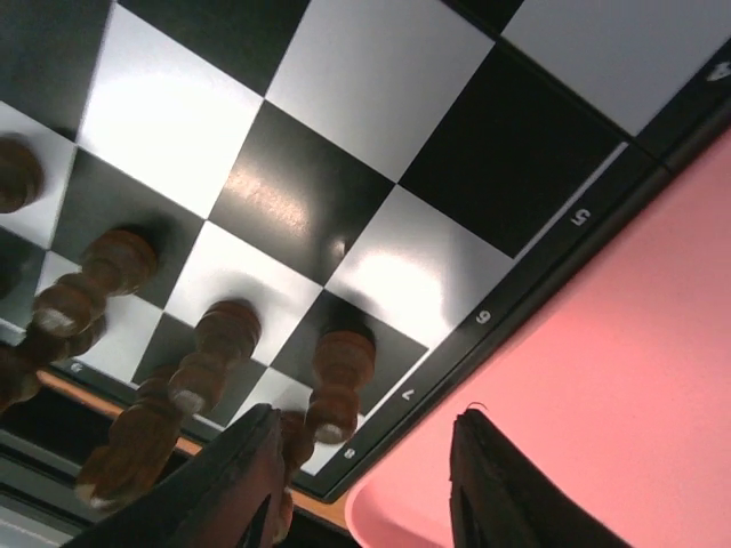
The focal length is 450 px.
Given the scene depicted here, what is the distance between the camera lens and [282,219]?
0.332 ft

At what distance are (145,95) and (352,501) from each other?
0.450 feet

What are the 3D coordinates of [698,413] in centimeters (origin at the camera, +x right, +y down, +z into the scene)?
(9.9, 4.2, 13.2)

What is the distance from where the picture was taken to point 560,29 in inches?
3.05

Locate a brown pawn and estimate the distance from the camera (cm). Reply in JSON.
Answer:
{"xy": [338, 383], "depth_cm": 10.3}

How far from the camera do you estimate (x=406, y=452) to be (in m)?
0.154

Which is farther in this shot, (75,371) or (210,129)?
(75,371)

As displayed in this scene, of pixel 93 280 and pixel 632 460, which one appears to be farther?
pixel 632 460

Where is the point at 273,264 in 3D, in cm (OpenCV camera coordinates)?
(-2.2, -0.2, 10.7)

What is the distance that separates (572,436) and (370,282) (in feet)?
0.294

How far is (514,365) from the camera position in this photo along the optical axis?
13.0 cm

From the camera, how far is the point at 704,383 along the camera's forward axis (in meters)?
0.127

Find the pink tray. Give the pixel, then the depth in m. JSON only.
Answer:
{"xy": [617, 377], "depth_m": 0.129}

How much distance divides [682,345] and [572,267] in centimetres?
5.0

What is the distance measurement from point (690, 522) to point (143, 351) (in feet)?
0.631

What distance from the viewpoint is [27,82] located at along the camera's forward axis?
9.1 centimetres

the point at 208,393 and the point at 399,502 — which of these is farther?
the point at 399,502

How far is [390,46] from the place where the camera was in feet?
0.267

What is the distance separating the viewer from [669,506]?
0.154 m
